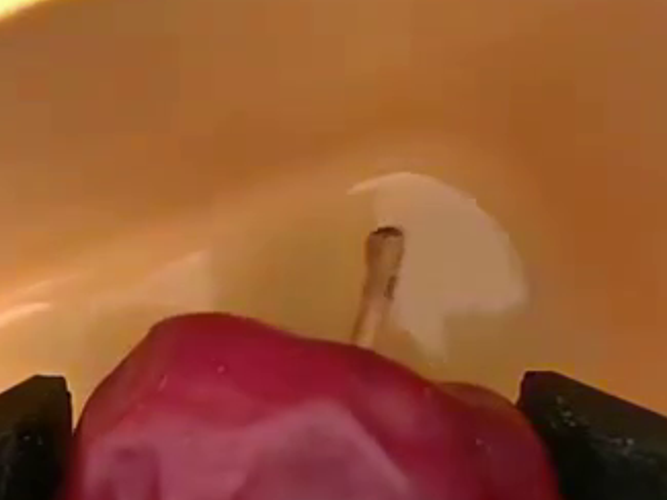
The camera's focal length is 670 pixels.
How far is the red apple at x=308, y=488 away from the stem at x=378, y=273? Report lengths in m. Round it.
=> 0.06 metres.
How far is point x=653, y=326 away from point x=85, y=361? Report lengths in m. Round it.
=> 0.10 metres.
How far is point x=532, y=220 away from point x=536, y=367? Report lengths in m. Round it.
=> 0.03 metres.
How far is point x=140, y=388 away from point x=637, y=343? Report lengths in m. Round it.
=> 0.08 metres.
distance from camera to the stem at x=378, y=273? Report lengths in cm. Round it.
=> 13 centimetres.
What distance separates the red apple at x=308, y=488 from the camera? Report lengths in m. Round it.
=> 0.07 metres.
